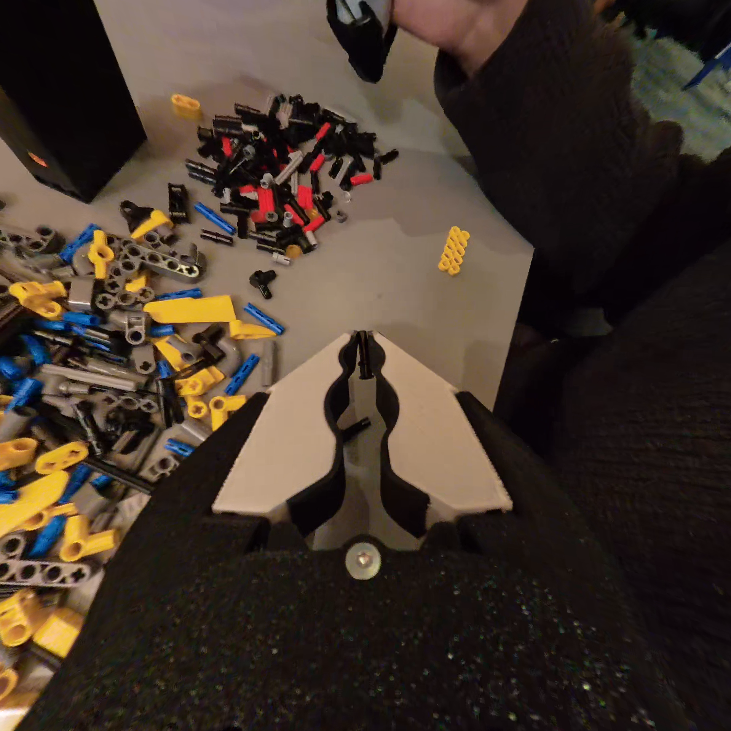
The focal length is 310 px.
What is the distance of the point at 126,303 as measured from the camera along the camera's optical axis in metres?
0.143

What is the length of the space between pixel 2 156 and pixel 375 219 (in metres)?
0.198

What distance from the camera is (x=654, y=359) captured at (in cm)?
16.4

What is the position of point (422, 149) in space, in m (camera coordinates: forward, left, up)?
(0.242, -0.045, 0.170)

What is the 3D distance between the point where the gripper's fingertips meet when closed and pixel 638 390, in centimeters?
14.4

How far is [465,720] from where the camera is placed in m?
0.037

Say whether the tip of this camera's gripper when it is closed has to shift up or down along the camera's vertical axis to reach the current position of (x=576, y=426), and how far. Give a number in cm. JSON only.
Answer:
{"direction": "down", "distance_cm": 5.1}

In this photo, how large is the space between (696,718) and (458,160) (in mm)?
319

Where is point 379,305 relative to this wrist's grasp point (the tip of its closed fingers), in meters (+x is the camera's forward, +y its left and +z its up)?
(0.040, -0.009, 0.023)

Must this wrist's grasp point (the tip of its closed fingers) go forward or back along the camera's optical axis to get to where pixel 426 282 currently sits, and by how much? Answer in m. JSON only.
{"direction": "forward", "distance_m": 0.056}

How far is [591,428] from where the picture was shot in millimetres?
175

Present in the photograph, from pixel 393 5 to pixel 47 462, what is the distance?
0.277 m

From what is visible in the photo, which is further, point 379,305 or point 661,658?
point 379,305

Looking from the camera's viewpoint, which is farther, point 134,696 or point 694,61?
point 694,61

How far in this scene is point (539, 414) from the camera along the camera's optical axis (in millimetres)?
210

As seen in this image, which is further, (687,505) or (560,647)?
(687,505)

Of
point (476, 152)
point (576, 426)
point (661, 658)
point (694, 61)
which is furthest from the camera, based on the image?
point (694, 61)

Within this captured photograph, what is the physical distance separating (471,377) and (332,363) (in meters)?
0.119

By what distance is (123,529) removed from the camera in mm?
127

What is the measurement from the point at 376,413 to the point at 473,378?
0.070 metres

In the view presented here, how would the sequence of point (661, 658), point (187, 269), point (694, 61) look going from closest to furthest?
point (661, 658) → point (187, 269) → point (694, 61)

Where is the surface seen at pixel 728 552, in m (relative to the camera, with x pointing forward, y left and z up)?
(0.112, -0.132, -0.068)

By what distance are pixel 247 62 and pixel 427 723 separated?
326 millimetres

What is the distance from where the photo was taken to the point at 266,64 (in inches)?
8.69

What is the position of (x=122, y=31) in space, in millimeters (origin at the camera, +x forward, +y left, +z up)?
(194, 154, 212)

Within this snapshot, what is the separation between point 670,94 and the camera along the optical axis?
2.040 metres

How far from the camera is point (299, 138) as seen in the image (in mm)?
205
